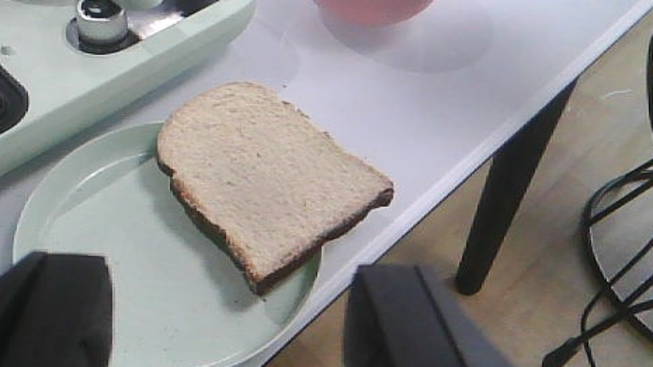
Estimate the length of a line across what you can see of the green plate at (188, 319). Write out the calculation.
True size ≈ 17.6 cm
Opposite edges: (46, 175), (260, 350)
Size in pixels = √((260 - 46)² + (350 - 175)²) = 276 px
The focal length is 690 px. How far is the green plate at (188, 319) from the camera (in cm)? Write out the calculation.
Depth = focal length · true size / size in pixels = 690 · 17.6 / 276 = 44.0 cm
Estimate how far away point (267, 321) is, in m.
0.402
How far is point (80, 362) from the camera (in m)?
0.092
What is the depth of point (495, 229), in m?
1.160
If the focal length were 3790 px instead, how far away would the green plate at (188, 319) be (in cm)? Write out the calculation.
Depth = focal length · true size / size in pixels = 3790 · 17.6 / 276 = 241.7 cm
